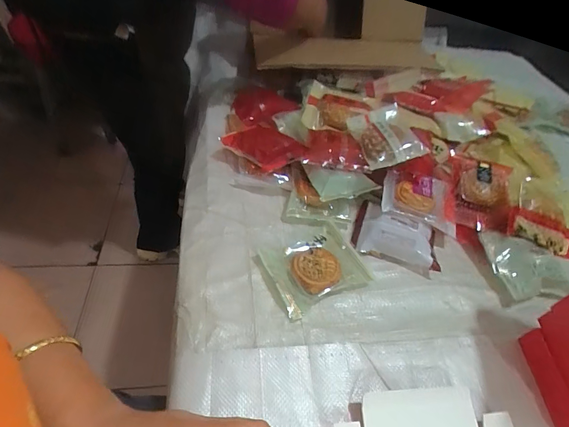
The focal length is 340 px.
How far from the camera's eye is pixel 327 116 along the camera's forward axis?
23.47 inches

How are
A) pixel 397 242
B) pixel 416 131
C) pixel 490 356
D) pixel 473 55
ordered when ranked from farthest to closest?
pixel 473 55 → pixel 416 131 → pixel 397 242 → pixel 490 356

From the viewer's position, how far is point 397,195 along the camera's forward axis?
0.542 m

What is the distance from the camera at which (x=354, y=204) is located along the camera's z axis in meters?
0.583

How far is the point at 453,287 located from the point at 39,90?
183.7 cm

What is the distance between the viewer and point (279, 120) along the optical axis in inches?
25.32

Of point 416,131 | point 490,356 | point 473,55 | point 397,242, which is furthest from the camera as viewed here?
point 473,55

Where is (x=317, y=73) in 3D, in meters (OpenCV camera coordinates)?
(0.066, -0.284, 0.694)

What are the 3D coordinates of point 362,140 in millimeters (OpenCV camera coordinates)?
(123, -114, 536)

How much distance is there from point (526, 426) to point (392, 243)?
25.6 centimetres

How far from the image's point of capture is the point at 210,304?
0.449m

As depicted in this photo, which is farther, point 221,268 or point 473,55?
point 473,55

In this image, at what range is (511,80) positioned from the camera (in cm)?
71.7

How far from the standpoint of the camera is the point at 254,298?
45.9cm

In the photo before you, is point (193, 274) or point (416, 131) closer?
point (193, 274)

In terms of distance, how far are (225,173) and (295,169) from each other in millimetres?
124

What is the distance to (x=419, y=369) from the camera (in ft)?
1.361

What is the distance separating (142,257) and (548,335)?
1.147 metres

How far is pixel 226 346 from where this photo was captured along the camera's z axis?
1.357ft

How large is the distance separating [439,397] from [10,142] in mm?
1832

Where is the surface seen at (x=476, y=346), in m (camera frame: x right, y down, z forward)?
(0.245, 0.170, 0.436)

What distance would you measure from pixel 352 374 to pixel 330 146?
33.6cm
